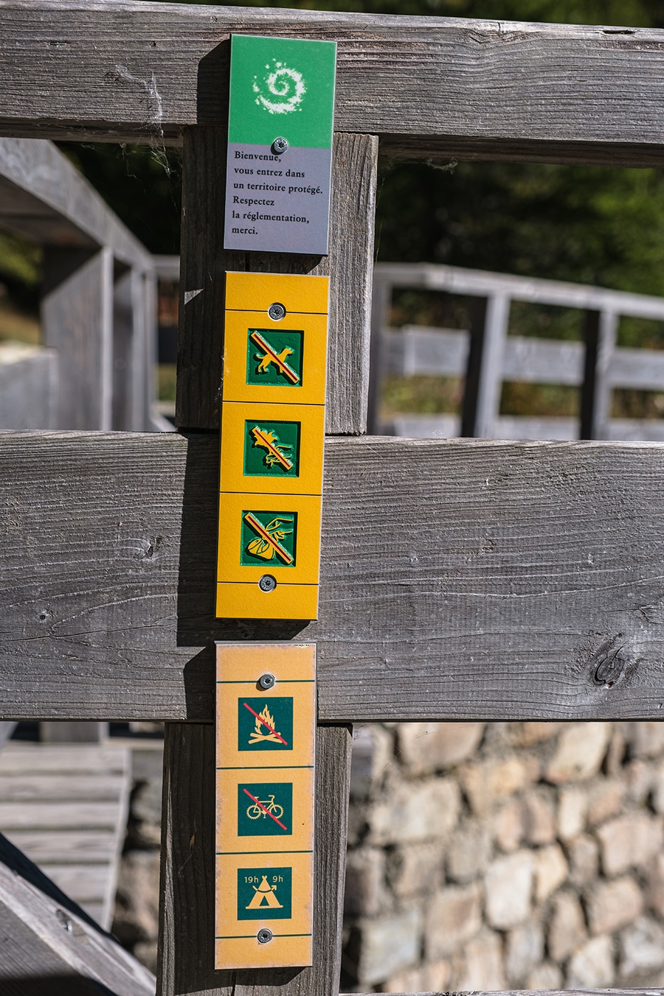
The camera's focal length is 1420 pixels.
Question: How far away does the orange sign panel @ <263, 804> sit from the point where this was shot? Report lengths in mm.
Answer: Maybe 1055 millimetres.

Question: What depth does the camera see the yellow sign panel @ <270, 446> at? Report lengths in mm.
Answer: Looks like 1037 millimetres.

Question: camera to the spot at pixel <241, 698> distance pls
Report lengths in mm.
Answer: 1049 millimetres.

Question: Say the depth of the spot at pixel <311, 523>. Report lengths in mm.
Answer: The depth is 1043 millimetres.

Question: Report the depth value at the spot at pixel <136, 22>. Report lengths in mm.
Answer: It's about 1015 millimetres away.

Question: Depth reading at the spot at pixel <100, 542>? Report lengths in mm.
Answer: That's 1046 millimetres.

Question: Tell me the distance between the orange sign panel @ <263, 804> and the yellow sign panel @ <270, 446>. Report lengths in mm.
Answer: About 265 millimetres, straight-line.

